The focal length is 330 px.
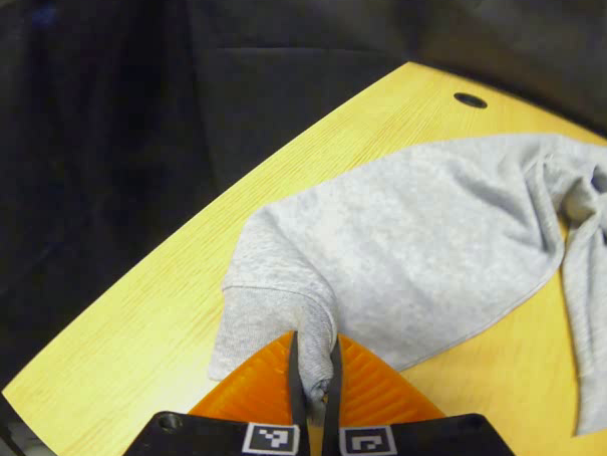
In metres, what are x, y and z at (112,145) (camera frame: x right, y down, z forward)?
(-0.288, -0.135, 0.407)

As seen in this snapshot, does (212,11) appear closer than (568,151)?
No

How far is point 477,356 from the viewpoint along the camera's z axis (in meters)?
0.150

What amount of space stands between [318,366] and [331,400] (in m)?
0.029

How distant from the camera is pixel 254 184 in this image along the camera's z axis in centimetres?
24.8

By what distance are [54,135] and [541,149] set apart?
0.584 m

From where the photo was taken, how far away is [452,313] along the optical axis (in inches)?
6.59

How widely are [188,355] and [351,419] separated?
9.9 centimetres

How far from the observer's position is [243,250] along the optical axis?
0.178 meters

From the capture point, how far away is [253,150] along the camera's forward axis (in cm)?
67.0

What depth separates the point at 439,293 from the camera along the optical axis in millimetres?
176

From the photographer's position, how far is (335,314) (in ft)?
0.509

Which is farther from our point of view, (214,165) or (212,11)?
(214,165)

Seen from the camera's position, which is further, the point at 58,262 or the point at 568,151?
the point at 58,262

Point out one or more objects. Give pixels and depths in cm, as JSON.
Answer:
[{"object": "shoulder", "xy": [588, 188], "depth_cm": 18.1}]

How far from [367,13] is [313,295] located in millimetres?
546

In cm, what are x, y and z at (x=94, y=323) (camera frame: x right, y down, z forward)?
(-12.3, 6.6, 15.3)

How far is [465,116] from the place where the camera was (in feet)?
1.185
